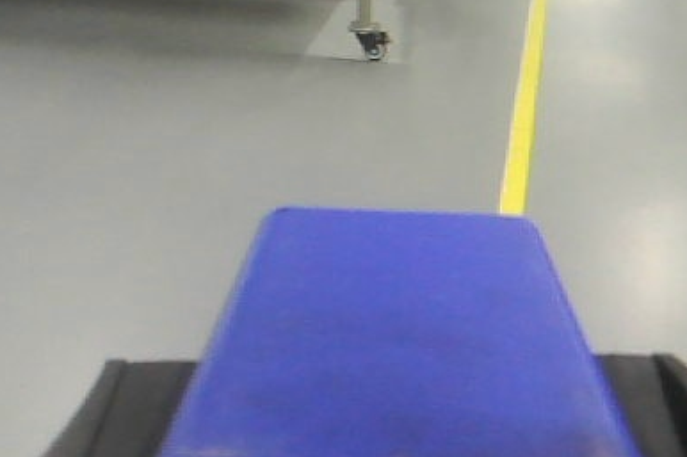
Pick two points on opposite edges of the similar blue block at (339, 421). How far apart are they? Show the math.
True size ≈ 4.4 cm
Edge pixels: (175, 421), (622, 421)
Size in the image = 622 - 175 = 447 px
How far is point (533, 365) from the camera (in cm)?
8.8
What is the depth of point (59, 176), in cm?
208.7
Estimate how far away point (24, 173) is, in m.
2.103
